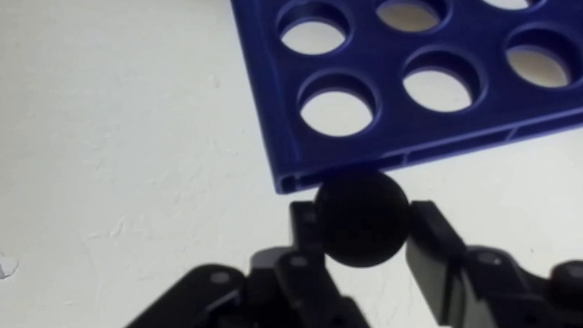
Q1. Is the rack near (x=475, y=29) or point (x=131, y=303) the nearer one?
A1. the rack near (x=475, y=29)

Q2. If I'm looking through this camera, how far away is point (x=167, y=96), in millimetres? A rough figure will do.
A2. 364 mm

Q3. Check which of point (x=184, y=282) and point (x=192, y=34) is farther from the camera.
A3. point (x=192, y=34)

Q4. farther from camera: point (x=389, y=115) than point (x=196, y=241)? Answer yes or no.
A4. no

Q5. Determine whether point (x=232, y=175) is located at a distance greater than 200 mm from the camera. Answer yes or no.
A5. yes

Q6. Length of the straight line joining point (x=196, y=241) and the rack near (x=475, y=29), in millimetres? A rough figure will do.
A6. 215 mm

